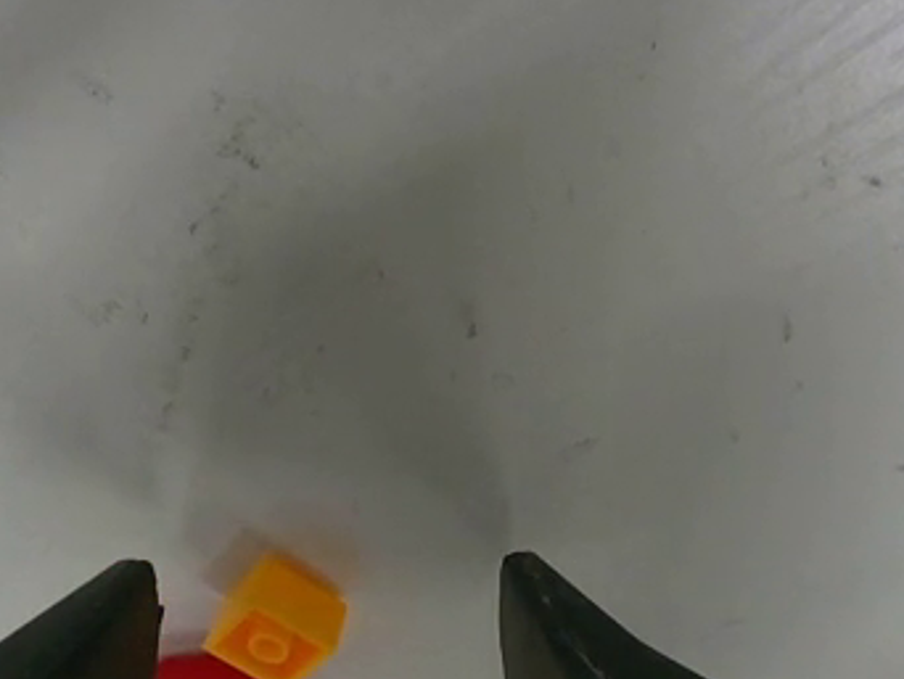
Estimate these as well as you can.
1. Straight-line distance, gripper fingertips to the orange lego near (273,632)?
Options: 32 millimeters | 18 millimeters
18 millimeters
